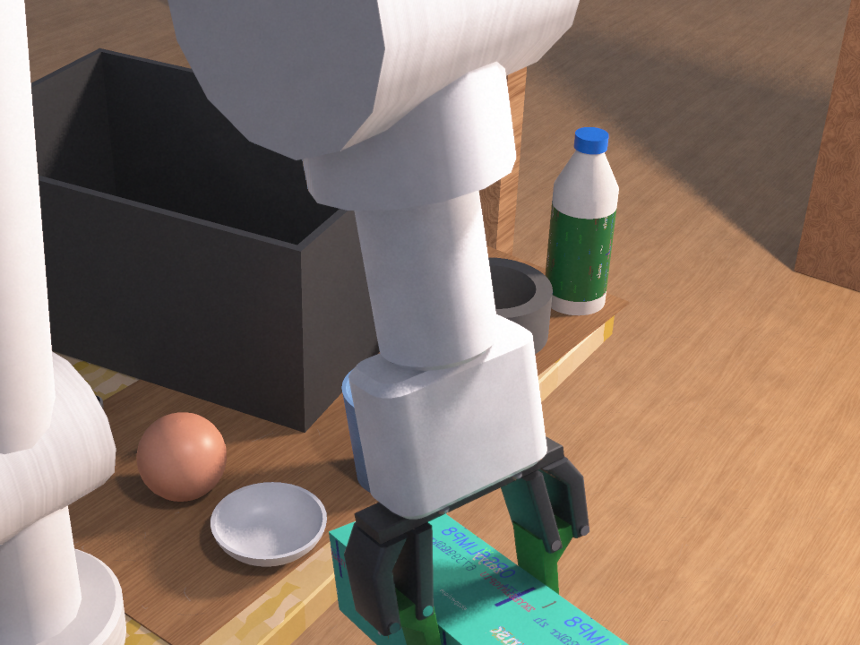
What distance is there between the ball at pixel [181, 457] and the bottle at pixel [582, 227] in inches?
Answer:
Around 17.1 inches.
If you stretched a string from point [2, 120] straight to the bowl at pixel [269, 523], how long would it be in inches?
Answer:
Around 17.0 inches.
How far are point [337, 289] and point [745, 9] from each other in inches?
Answer:
Around 153.1 inches.
What's the z-distance of the bottle at pixel [582, 227] from the camera in inches?
Answer:
Around 46.8 inches.
Checking: how far is the ball at pixel [181, 457] from my camera right now in inches?
Answer:
Around 37.7 inches.
Between the bowl at pixel [269, 523] and point [2, 120], which is at greater depth?
Answer:
The bowl at pixel [269, 523].
Which of point [154, 482] or point [114, 367] is the shorter distance from the camera?
Answer:
Point [154, 482].
What distance is point [337, 289] from the camera at in inches?
Answer:
Around 41.7 inches.
